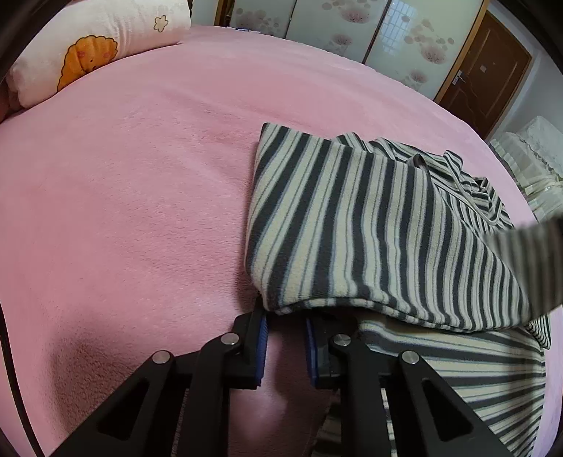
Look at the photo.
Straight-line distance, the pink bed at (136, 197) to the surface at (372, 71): 1193 mm.
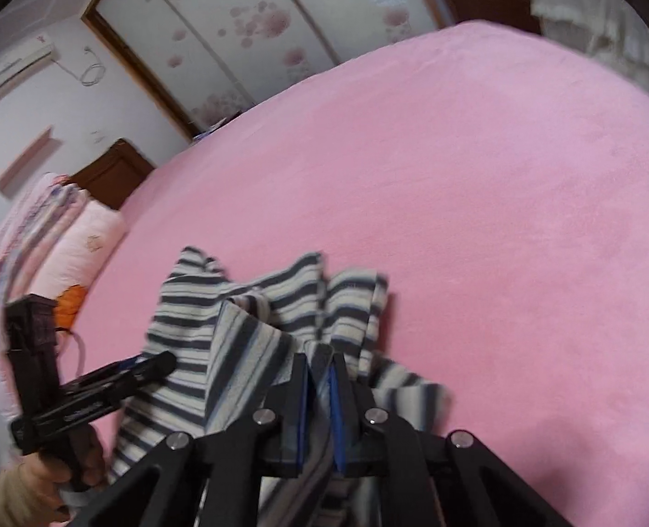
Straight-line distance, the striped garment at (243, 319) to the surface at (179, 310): 102 mm.
